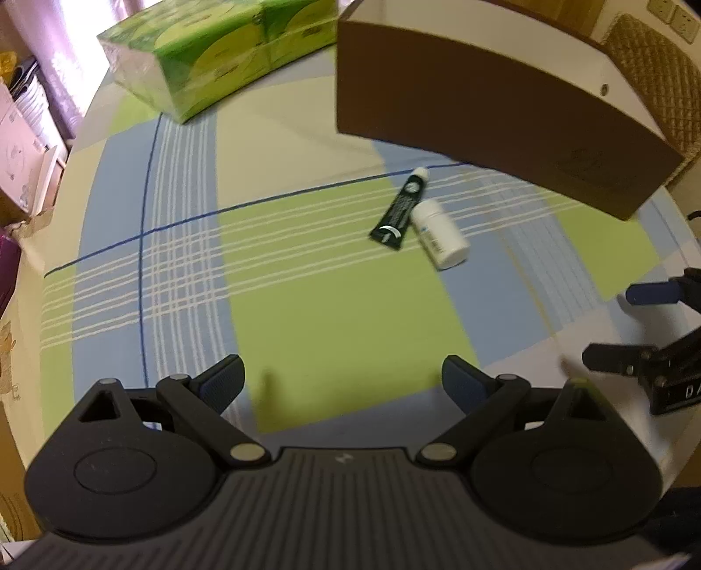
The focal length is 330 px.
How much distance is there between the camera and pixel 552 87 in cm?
18.2

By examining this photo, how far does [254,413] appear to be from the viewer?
190mm

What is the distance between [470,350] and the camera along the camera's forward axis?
0.211m

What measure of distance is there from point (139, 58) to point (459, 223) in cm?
36.9

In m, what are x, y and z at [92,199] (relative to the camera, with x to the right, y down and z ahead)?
(-0.267, -0.084, 0.259)

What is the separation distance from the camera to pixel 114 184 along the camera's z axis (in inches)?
10.49

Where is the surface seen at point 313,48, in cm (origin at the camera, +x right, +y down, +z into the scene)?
(-4.3, -31.2, 35.8)

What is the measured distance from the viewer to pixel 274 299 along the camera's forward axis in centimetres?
22.4

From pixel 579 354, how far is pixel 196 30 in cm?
45.8

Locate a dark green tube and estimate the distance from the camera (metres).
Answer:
(400, 208), 0.250 metres

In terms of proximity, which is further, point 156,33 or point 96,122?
point 96,122

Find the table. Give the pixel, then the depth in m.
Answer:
[306,307], 0.223 m

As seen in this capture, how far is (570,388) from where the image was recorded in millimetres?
77

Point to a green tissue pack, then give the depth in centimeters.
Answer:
[210, 53], 25.4 centimeters

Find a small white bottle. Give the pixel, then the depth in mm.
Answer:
(440, 234), 222 mm

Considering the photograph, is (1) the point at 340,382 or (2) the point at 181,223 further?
(2) the point at 181,223

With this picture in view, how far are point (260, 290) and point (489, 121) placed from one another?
9.14 inches

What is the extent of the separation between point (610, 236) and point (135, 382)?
0.457 meters

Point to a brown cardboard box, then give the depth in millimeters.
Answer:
(490, 132), 247 millimeters

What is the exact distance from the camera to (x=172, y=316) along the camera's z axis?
0.215 m

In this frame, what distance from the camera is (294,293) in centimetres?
22.6

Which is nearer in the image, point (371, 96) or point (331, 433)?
point (331, 433)
